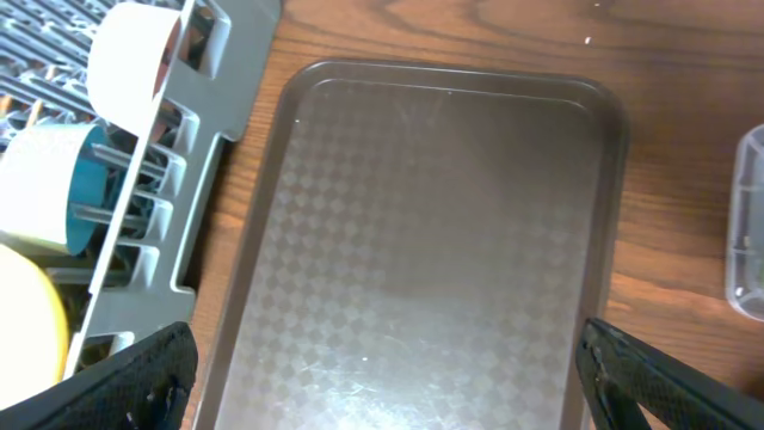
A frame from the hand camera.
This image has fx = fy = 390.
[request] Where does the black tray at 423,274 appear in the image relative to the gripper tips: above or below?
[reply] Above
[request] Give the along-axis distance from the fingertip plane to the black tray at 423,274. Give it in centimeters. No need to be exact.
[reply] 20
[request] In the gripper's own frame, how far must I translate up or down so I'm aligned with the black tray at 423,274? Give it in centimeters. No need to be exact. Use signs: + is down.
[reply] 11
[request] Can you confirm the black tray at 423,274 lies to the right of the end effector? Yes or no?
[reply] Yes
